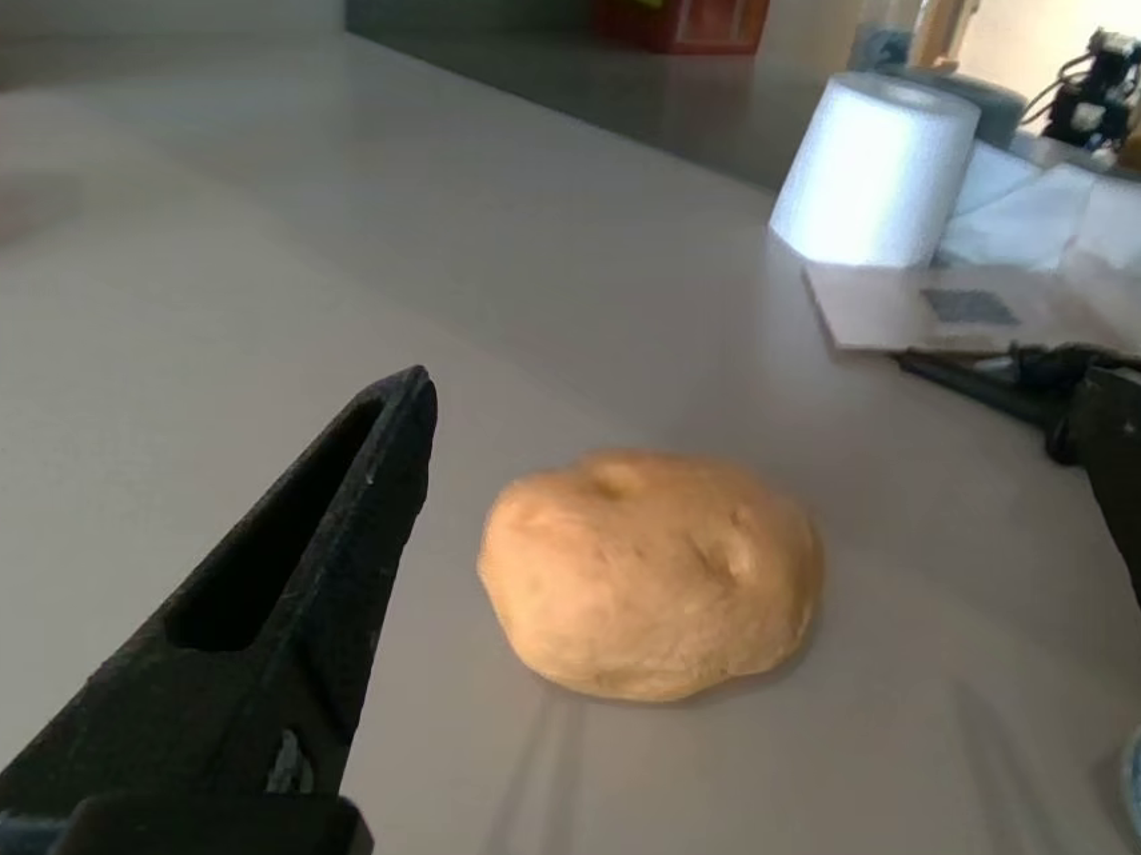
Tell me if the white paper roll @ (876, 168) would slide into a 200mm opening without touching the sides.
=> yes
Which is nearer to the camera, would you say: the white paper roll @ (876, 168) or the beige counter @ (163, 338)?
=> the beige counter
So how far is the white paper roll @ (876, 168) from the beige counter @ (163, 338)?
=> ~352mm
